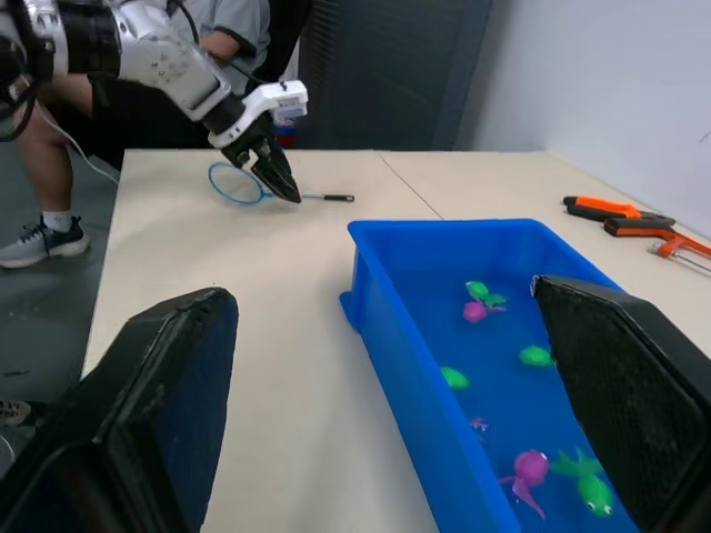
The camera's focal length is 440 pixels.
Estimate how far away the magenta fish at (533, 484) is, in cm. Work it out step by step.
Real size ≈ 2.4 cm
Edges: (521, 499), (548, 466)
Apparent size = √((548 − 521)² + (499 − 466)²) = 43 px
Distance from the camera = focal length × real size / apparent size = 440 × 2.4 / 43 = 24.6 cm
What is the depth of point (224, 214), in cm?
48.9
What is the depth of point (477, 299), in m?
0.398
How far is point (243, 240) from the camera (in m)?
0.451
